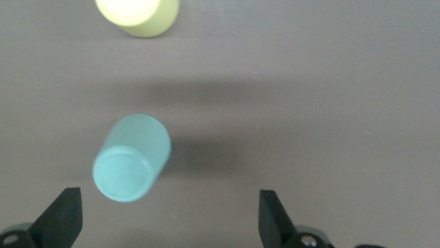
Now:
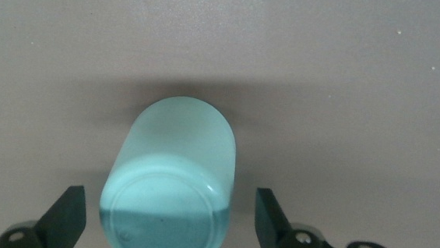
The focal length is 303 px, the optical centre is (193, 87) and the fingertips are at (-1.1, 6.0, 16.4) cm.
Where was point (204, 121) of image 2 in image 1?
[145, 126]
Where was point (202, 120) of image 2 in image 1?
[144, 126]
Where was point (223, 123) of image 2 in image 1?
[157, 126]
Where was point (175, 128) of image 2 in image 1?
[129, 132]
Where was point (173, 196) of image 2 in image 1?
[125, 164]
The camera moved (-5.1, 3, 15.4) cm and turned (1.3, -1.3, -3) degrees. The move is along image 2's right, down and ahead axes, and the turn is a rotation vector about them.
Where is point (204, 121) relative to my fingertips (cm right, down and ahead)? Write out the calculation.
Same point in image 1: (145, 126)
Lens distortion: small
Without the rotation = (145, 126) rotated by (-1.3, 1.3, 3) degrees = (150, 130)
Parallax in x = 150 − 204 = -54 px
Pixels from centre = 150 − 193 = -43 px
Depth = (focal length × move right − pixels from centre × move ahead) / parallax = (303 × (-5.1) − (-43) × 15.4) / (-54) = (-1545.3 − (-662.2)) / (-54) = -883.1 / (-54) = 16.4 cm
Right of the camera = (x − centre x) × depth / focal length = (204 − 193) × 16.4 / 303 = 0.6 cm
Down from the camera = (y − centre y) × depth / focal length = (121 − 87) × 16.4 / 303 = 1.8 cm
From the fingertips = (right, down, depth) − fingertips = (0.6, 1.8, 16.4) − (-1.1, 6.0, 16.4) = (1.7, -4.2, 0.0) cm
Between the fingers? no
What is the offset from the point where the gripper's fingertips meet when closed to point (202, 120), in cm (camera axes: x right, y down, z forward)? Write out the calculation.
Same point in image 1: (144, 126)
Lens distortion: small
Without the rotation = (144, 126) rotated by (-1.3, 1.3, 3) degrees = (149, 130)
Parallax in x = 149 − 202 = -53 px
Pixels from centre = 149 − 193 = -44 px
Depth = (focal length × move right − pixels from centre × move ahead) / parallax = (303 × (-5.1) − (-44) × 15.4) / (-53) = (-1545.3 − (-677.6)) / (-53) = -867.7 / (-53) = 16.4 cm
Right of the camera = (x − centre x) × depth / focal length = (202 − 193) × 16.4 / 303 = 0.5 cm
Down from the camera = (y − centre y) × depth / focal length = (120 − 87) × 16.4 / 303 = 1.8 cm
From the fingertips = (right, down, depth) − fingertips = (0.5, 1.8, 16.4) − (-1.1, 6.0, 16.4) = (1.6, -4.2, 0.0) cm
Between the fingers? no
